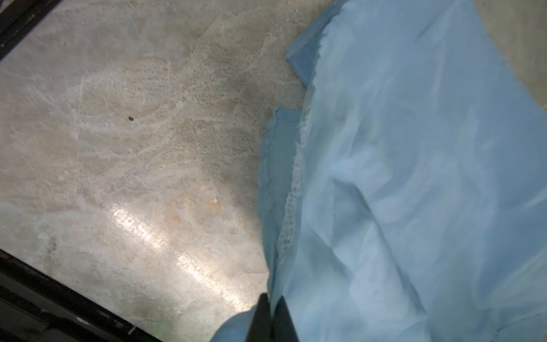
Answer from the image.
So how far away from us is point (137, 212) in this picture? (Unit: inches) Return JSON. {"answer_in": 7.8}
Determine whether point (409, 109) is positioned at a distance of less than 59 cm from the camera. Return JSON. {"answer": true}
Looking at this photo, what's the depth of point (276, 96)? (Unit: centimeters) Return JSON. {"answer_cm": 23.1}
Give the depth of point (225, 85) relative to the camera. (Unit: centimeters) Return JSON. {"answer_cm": 21.5}
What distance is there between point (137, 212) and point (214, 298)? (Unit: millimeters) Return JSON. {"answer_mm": 119}
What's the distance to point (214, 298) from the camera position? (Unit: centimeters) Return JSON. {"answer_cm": 22.7}
